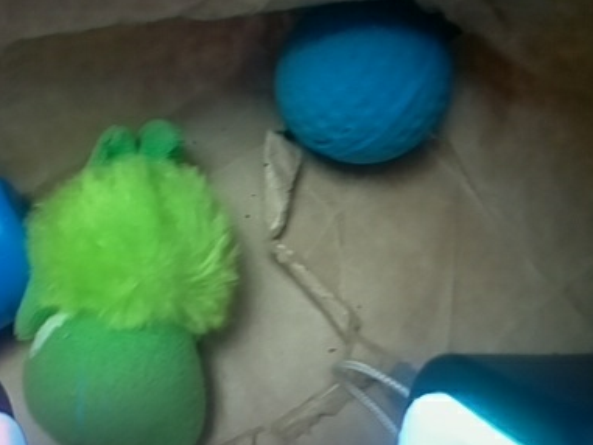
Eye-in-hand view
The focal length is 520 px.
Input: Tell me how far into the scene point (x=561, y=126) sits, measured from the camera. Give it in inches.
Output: 5.2 inches or so.
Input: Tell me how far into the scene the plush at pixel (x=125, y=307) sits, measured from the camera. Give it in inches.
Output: 3.6 inches or so.
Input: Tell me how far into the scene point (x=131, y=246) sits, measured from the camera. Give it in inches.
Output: 3.6 inches or so.
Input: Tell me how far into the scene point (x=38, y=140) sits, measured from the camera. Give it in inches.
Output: 4.8 inches or so.
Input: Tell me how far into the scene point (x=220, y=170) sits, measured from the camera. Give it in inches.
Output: 5.4 inches or so.
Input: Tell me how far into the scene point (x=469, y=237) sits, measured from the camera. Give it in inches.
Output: 5.4 inches or so.
